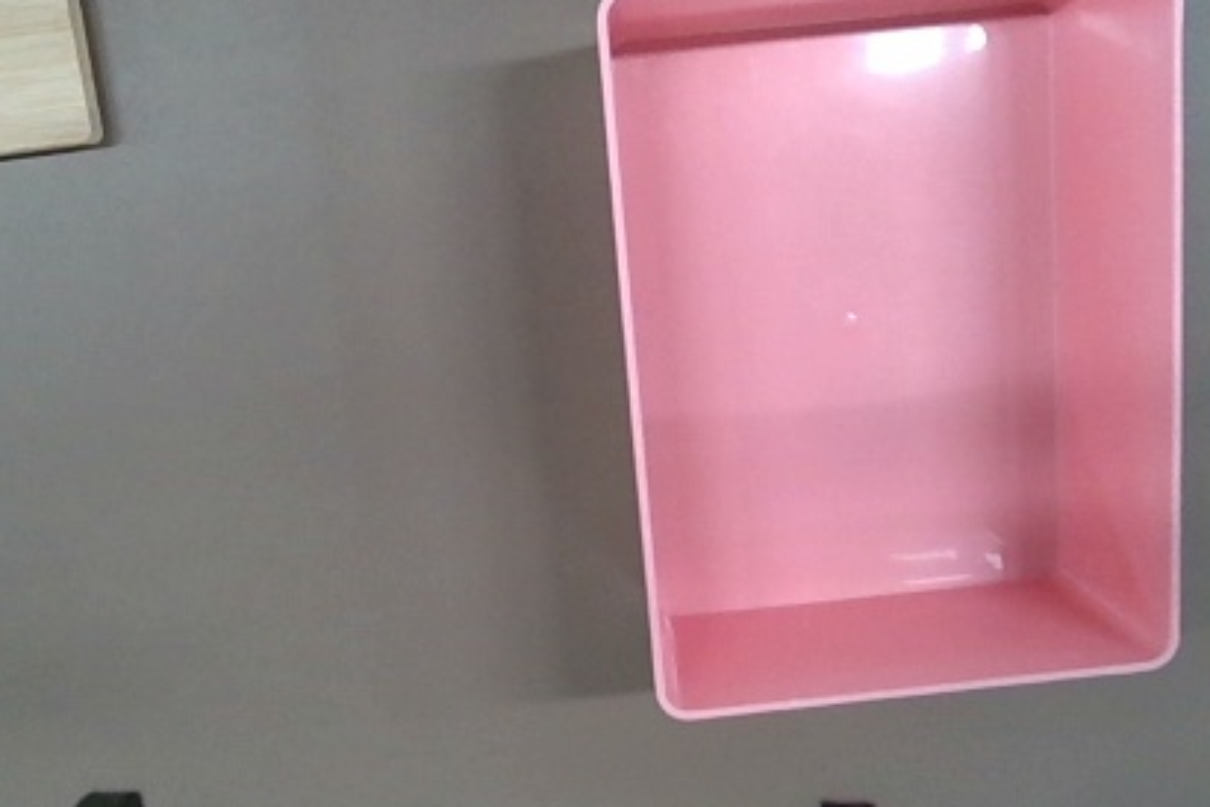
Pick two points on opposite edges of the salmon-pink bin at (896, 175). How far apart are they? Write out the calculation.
Real size ≈ 25.4 cm
Edge pixels: (628, 351), (1179, 304)
Apparent size = √((1179 − 628)² + (351 − 304)²) = 553 px
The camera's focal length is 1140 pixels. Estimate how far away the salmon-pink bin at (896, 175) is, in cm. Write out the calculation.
Distance = focal length × real size / apparent size = 1140 × 25.4 / 553 = 52.4 cm
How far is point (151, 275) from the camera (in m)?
0.573
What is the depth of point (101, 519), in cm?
59.5
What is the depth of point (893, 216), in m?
0.576
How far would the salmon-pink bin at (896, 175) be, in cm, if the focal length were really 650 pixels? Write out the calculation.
Distance = focal length × real size / apparent size = 650 × 25.4 / 553 = 29.9 cm
